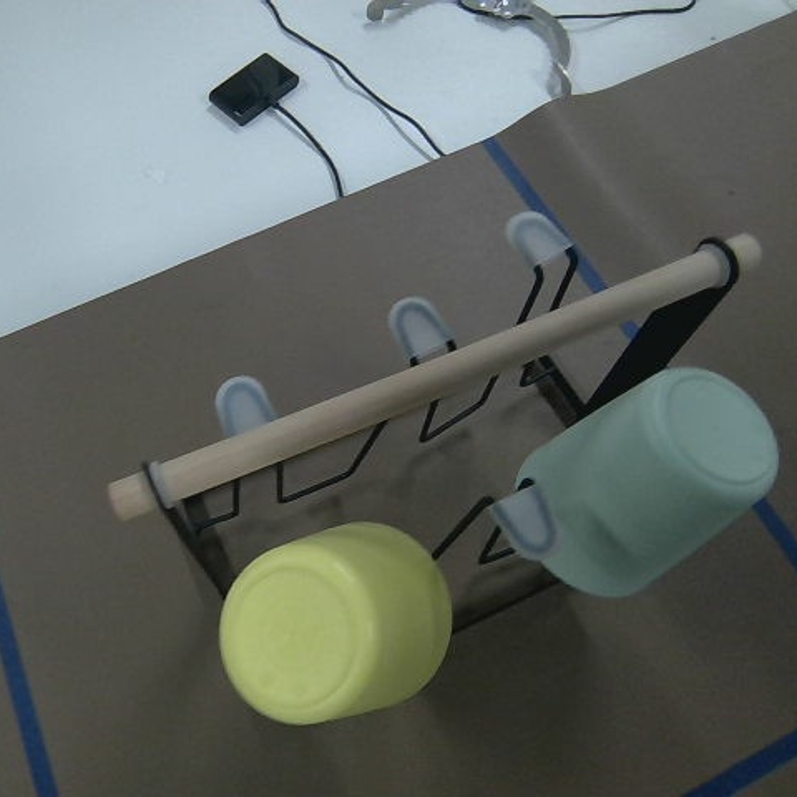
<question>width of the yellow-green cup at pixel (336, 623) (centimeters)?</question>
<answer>Around 6.1 centimeters across.</answer>
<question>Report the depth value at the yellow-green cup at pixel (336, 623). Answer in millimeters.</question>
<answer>Depth: 254 millimeters.</answer>
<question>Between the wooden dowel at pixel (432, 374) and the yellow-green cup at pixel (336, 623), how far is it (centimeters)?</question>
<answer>Estimated: 9.2 centimeters.</answer>
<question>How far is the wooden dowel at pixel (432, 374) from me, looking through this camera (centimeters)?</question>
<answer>It's about 27.3 centimeters away.</answer>
